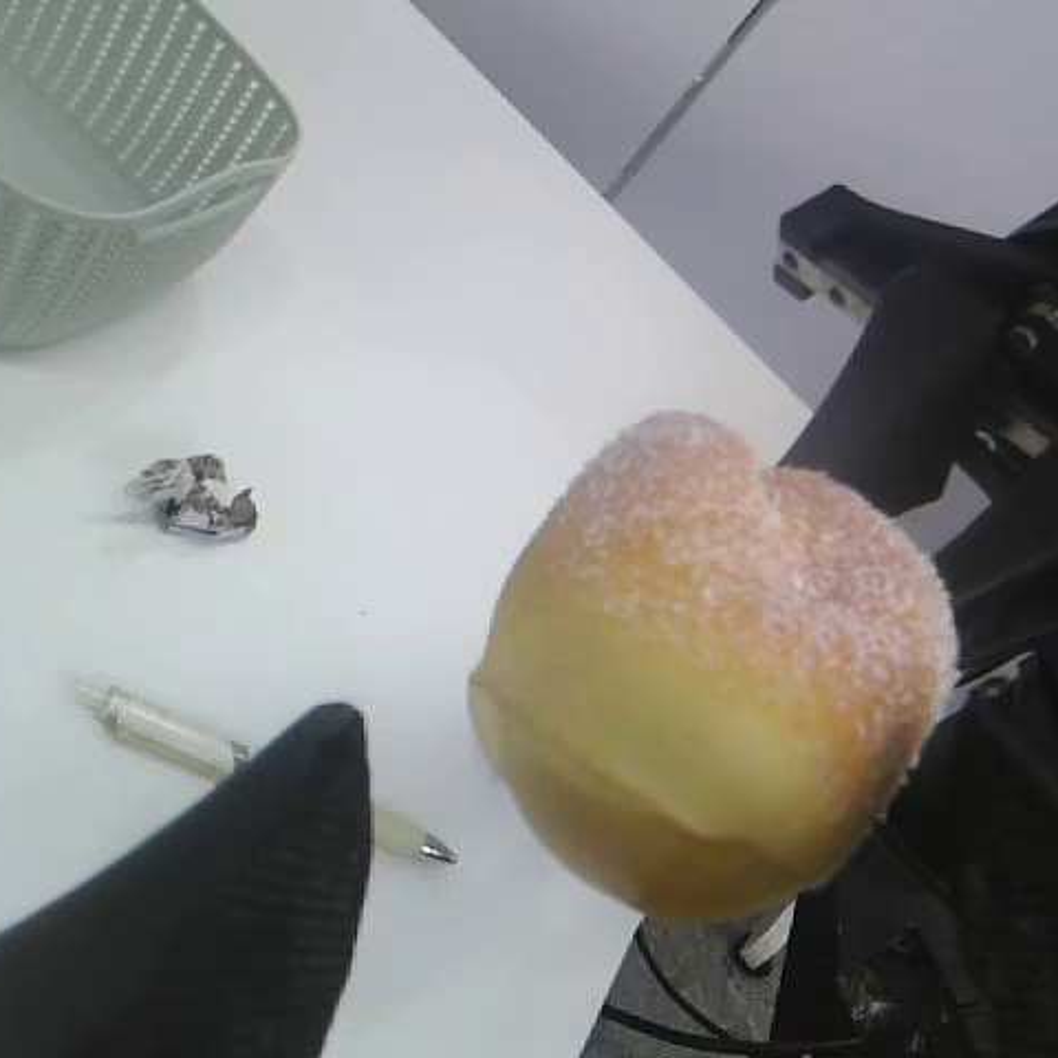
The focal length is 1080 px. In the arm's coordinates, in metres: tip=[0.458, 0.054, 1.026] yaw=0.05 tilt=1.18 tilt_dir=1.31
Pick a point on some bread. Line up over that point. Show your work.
Bread: pixel (704, 662)
Where the gripper would land: (661, 778)
Error right in the image ≈ -0.008 m, ignoring height (the point only appears right of the landing spot because of the viewpoint)
Error up in the image ≈ 0.003 m
Image right, in the arm's axes = (cos(yaw), sin(yaw)) = (cos(0.05), sin(0.05)) = (0.999, 0.050)
Image up, in the arm's axes = (-sin(yaw), cos(yaw)) = (-0.050, 0.999)
Move = error right · image right + error up · image up = -0.008 · (0.999, 0.050) + 0.003 · (-0.050, 0.999) = (-0.008, 0.003) m
Goal = tip + move = (0.458, 0.054) + (-0.008, 0.003) = (0.450, 0.057) m
Length of the move = √((-0.008)² + 0.003²) = 0.009 m
Lined up before moving (within 0.02 m)? 0.009 < 0.02, so yes
